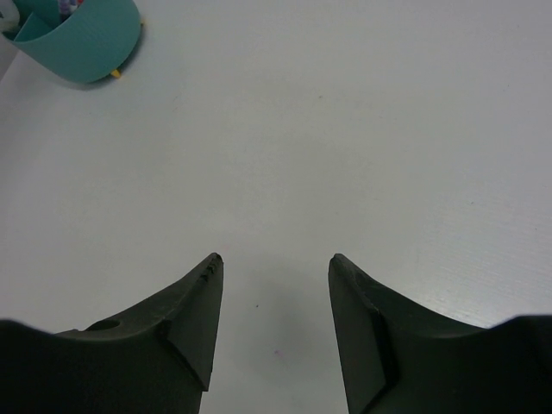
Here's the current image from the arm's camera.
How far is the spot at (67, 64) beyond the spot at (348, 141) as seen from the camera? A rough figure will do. 0.08 m
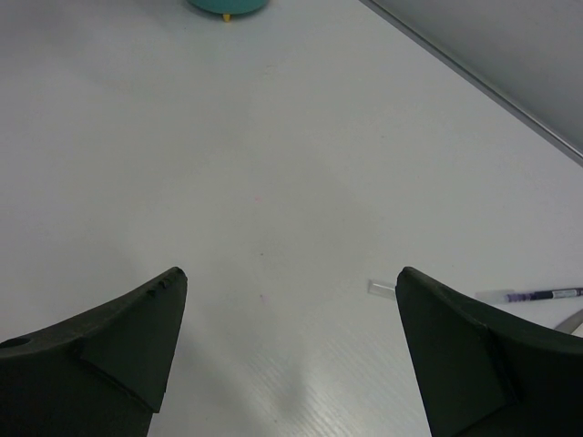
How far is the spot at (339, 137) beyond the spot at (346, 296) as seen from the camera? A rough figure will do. 0.09 m
